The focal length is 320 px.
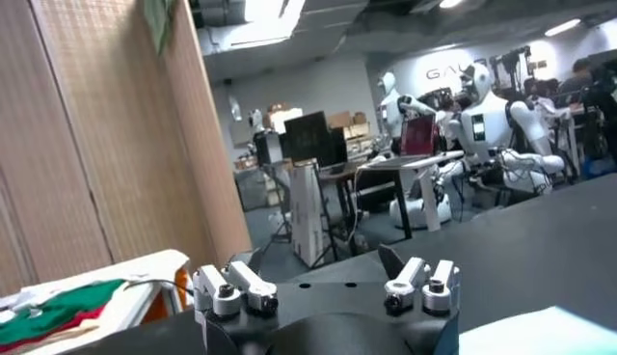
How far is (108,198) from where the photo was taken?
153.4 centimetres

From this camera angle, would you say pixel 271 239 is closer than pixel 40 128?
No

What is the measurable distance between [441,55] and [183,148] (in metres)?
6.296

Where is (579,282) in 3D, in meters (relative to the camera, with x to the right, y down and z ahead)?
(0.342, 0.130, 0.397)

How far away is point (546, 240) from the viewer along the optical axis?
1.713 feet

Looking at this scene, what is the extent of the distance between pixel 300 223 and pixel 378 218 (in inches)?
47.88

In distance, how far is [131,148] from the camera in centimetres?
160.6

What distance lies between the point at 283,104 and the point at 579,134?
17.401ft

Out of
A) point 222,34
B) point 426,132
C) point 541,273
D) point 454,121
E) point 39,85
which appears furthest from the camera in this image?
point 222,34

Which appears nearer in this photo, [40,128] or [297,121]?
[40,128]

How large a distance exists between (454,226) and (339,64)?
21.985 feet

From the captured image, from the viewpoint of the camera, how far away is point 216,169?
152.5cm

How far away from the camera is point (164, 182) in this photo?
171.2 centimetres

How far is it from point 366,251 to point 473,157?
1.181m

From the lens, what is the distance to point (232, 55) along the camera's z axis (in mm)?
7030

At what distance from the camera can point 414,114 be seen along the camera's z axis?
9.364 feet

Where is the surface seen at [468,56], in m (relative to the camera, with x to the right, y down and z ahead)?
(3.248, -2.496, 6.424)

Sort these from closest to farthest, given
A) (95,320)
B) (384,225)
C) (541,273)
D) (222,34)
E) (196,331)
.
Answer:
1. (541,273)
2. (196,331)
3. (95,320)
4. (384,225)
5. (222,34)

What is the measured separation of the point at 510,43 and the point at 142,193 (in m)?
7.291

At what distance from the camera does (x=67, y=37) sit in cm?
144.0

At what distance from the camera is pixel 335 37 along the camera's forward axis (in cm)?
674.6

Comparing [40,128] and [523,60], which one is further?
[523,60]

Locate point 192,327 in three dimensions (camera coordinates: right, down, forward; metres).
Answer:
(-0.190, 0.241, 0.511)
